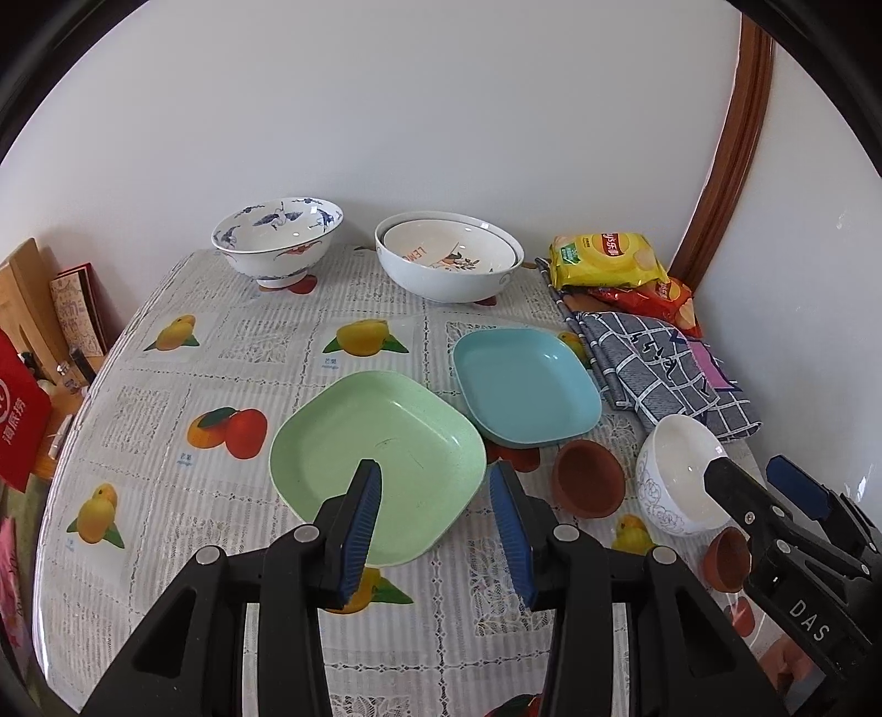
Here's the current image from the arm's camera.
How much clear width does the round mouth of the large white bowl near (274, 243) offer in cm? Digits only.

16.5

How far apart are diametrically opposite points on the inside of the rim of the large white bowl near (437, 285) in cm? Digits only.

18.8

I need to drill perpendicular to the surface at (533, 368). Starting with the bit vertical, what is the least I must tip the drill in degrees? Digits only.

8

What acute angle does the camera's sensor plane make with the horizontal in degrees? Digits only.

46

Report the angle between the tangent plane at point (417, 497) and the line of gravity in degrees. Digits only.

84

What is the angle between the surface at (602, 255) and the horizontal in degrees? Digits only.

31

